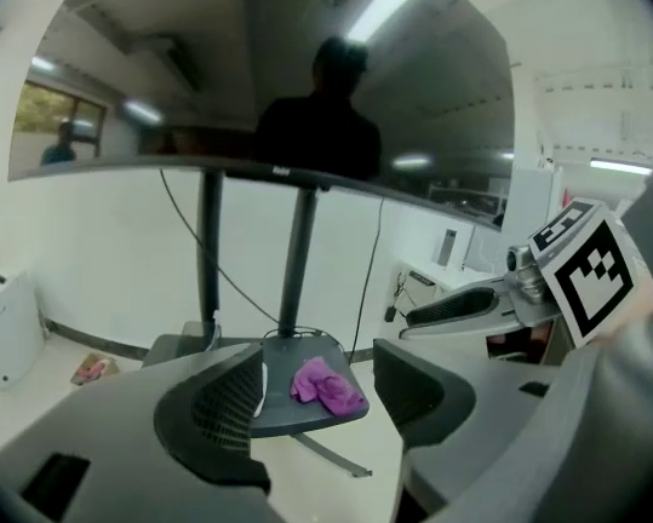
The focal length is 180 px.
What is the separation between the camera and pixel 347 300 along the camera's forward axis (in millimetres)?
963

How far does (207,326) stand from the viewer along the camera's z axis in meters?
0.32

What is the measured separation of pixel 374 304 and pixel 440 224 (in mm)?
623

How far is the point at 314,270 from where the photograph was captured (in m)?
0.85

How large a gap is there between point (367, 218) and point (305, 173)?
65.8 cm

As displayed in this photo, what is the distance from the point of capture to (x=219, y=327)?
1.088 ft

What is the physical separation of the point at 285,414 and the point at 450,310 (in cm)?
32.8

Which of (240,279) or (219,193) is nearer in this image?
(219,193)

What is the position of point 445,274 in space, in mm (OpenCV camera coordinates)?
(583, 67, 813)

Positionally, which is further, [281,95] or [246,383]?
[281,95]

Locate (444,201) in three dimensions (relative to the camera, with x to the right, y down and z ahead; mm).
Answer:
(231, -116, 313)

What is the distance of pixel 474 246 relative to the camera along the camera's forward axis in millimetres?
1081

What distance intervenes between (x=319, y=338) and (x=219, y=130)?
0.51 m

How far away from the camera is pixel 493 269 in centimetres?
92.6

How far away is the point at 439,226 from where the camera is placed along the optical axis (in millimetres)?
995

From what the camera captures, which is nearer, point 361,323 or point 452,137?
point 452,137

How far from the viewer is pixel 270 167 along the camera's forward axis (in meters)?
0.21
